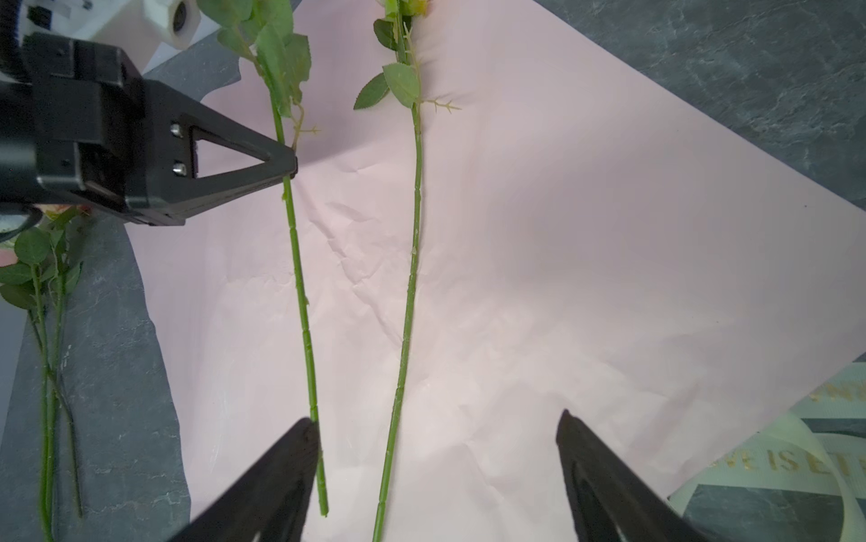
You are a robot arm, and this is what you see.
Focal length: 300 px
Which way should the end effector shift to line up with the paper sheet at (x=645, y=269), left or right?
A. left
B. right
B. right
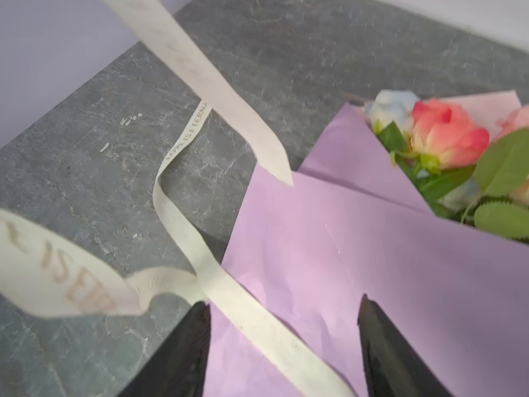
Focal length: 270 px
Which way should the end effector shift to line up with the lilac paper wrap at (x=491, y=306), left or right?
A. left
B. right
B. right
